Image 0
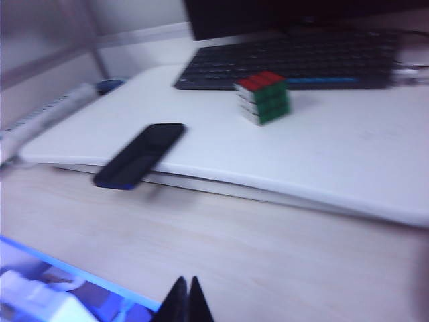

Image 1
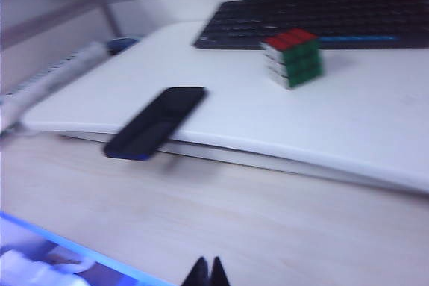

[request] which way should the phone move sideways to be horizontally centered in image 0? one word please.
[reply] right
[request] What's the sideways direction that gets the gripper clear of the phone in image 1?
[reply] right
